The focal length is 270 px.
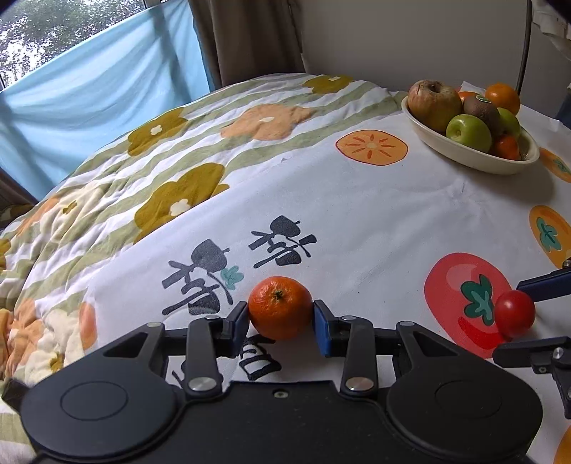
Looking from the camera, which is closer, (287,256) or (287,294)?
(287,294)

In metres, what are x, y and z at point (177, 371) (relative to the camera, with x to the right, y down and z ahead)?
(-0.068, 0.081, 0.152)

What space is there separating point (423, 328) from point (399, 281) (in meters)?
0.085

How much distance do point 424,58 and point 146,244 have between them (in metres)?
1.115

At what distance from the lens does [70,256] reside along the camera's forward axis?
56.0 cm

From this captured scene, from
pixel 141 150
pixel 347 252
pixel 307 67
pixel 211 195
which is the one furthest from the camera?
pixel 307 67

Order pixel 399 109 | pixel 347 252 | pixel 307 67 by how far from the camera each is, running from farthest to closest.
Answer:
pixel 307 67
pixel 399 109
pixel 347 252

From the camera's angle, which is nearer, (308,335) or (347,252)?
(308,335)

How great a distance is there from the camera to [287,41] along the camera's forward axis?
1.153m

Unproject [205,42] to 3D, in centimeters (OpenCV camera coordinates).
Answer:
(-39.2, -106.1, 103.3)

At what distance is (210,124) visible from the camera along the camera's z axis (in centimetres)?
83.6

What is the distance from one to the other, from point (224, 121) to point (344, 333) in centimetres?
88.8

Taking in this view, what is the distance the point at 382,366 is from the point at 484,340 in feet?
0.255

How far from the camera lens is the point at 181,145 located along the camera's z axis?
0.765 m

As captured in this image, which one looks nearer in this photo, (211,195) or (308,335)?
(308,335)

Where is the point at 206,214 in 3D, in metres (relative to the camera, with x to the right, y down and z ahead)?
(-0.072, -0.032, 0.251)

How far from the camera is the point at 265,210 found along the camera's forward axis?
240 millimetres

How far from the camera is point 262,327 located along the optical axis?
0.460 feet

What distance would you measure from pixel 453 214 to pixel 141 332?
9.63 inches

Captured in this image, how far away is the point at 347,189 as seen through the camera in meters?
0.241

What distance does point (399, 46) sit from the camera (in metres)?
0.769

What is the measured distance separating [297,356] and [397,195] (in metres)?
0.167

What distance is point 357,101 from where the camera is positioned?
0.766 metres
